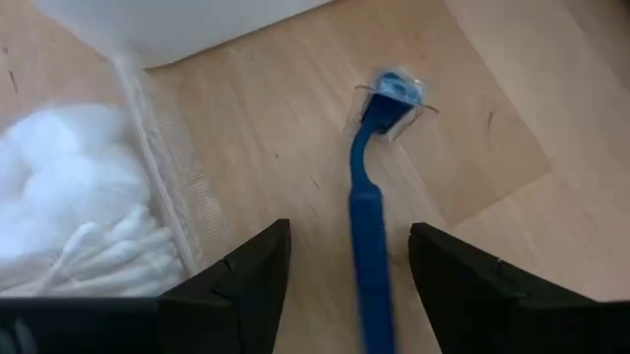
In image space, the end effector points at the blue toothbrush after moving up.
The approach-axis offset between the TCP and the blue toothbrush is 18 mm.
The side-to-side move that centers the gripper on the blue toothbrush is 20 mm to the right.
